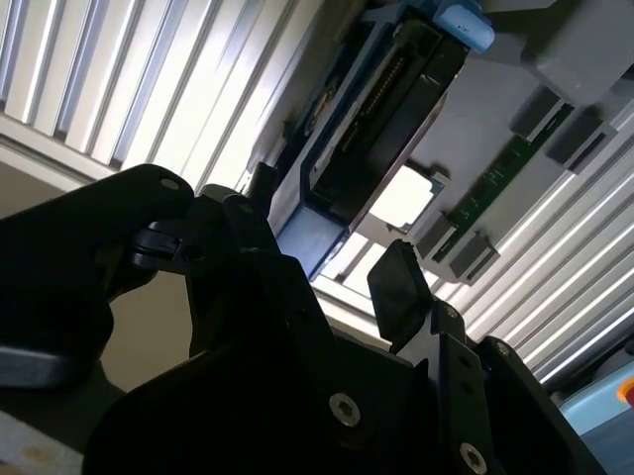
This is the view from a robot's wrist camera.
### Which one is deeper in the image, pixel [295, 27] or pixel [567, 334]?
pixel [567, 334]

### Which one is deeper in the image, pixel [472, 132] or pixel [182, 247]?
pixel [472, 132]

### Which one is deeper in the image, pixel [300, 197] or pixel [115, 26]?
pixel [115, 26]

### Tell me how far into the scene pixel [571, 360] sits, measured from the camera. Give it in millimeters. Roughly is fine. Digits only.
394

